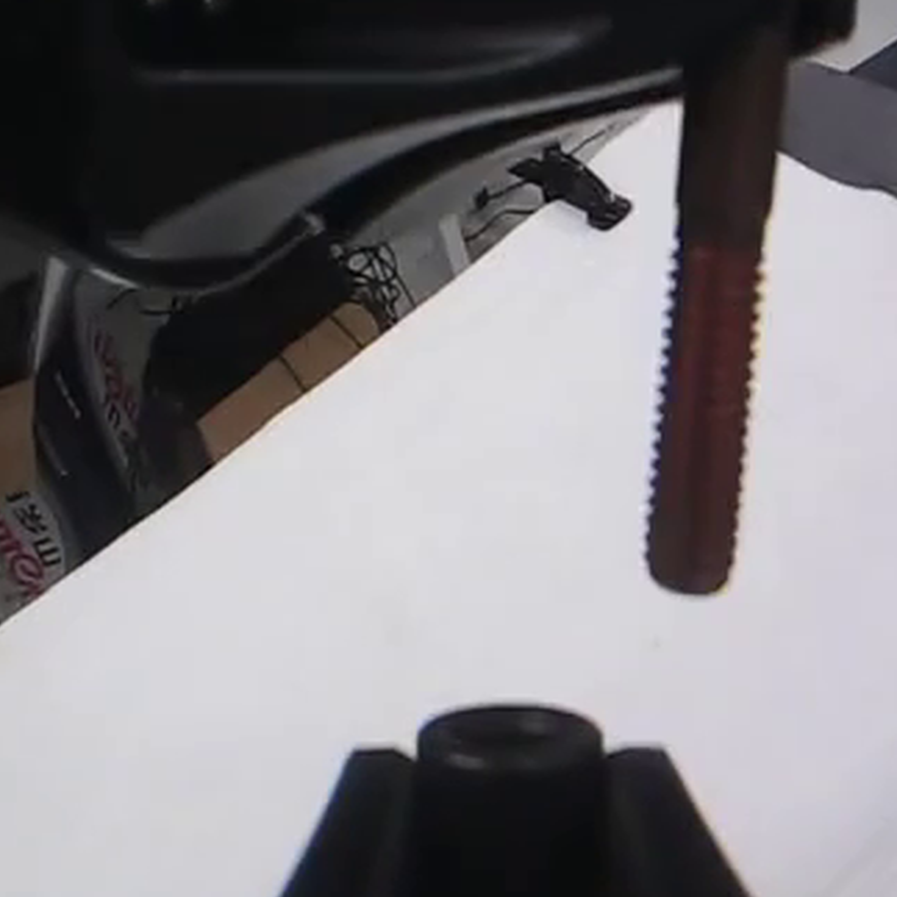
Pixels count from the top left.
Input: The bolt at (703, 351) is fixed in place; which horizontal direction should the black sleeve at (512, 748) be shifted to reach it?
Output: Right.
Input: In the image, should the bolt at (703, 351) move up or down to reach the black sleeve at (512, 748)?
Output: Down.
